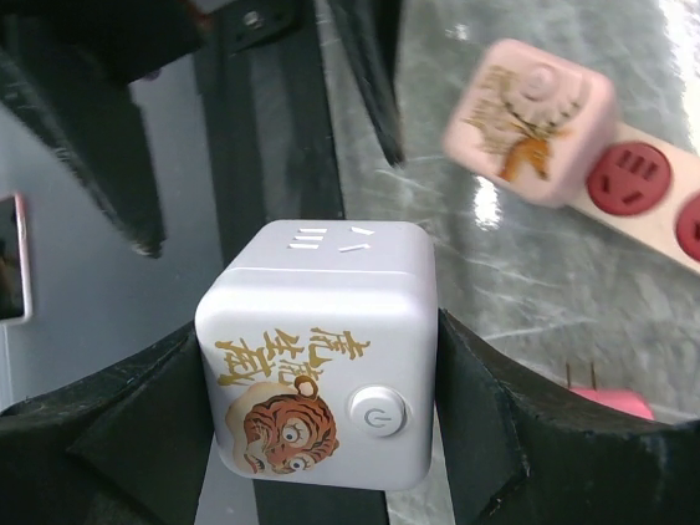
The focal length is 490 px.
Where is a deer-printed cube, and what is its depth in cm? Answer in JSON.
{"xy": [532, 123], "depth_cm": 20.2}
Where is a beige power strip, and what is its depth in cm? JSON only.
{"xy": [652, 227], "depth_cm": 23.2}
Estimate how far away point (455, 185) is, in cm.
31.2
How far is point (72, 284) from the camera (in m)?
0.529
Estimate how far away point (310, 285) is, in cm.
11.2
